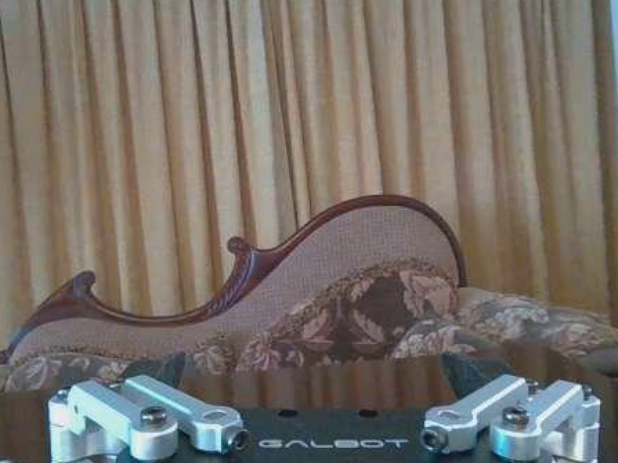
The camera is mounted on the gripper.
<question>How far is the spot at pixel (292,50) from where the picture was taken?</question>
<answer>2.47 m</answer>
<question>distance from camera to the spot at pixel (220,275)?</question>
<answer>2.46 m</answer>
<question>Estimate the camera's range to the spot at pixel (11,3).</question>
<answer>2.37 m</answer>
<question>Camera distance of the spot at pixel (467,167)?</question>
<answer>2.55 m</answer>
